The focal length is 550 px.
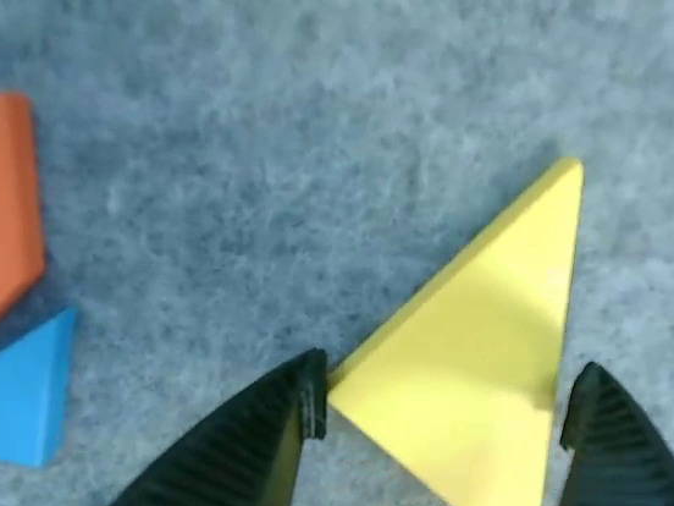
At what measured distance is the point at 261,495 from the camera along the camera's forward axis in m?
0.08

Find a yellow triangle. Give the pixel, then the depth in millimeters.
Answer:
[486, 339], 111 millimeters

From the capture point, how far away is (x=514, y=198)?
0.11m

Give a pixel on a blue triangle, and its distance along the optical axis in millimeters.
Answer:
(15, 392), 115 millimeters

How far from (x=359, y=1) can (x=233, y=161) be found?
38 mm

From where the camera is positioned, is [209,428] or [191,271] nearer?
[209,428]

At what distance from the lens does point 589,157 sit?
0.11 meters

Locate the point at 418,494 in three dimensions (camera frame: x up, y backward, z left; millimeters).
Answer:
(-58, -130, -19)

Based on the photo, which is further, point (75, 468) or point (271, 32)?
point (75, 468)

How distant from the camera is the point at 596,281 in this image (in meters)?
0.12

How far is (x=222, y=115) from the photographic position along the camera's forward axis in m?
0.11

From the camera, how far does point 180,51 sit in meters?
0.10

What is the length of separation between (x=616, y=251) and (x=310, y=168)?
0.217 feet

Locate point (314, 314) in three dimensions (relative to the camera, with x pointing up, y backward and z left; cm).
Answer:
(-1.3, -11.8, 0.5)

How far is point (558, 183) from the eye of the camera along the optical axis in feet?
0.34

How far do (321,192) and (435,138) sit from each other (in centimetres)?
2.5

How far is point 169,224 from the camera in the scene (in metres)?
0.11

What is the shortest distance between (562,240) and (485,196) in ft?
0.06
